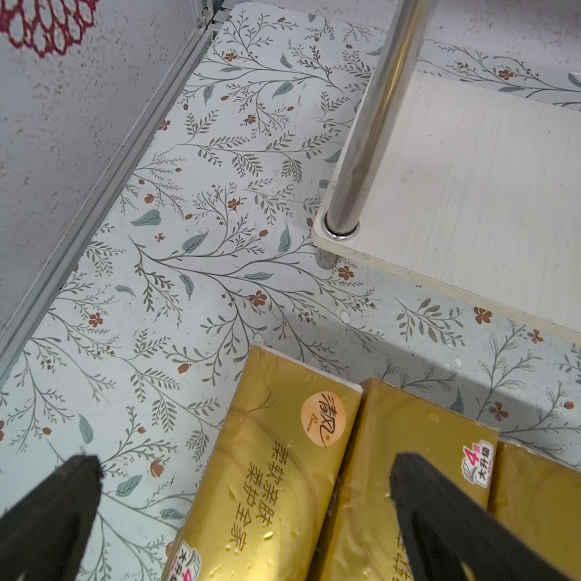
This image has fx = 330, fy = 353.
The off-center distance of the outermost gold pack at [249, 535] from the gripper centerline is 0.003 m to the left.
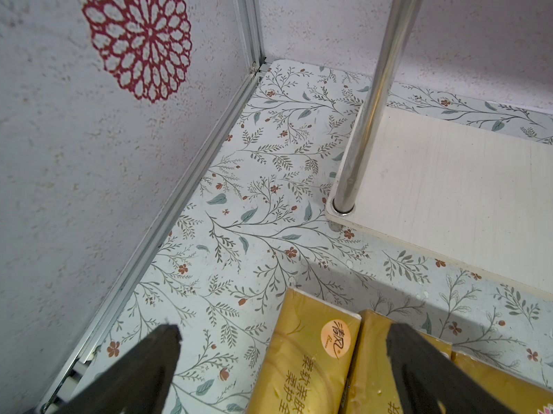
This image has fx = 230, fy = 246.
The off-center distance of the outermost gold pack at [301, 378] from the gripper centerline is 0.012 m to the right.
